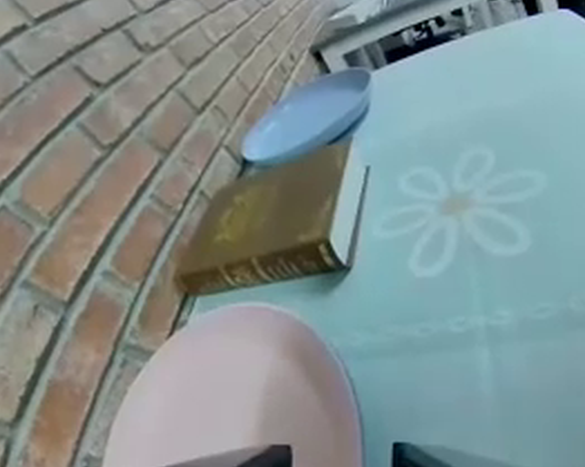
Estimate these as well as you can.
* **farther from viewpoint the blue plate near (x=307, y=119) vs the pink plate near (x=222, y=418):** the blue plate
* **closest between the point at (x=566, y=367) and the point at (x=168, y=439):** the point at (x=566, y=367)
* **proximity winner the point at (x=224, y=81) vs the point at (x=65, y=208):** the point at (x=65, y=208)
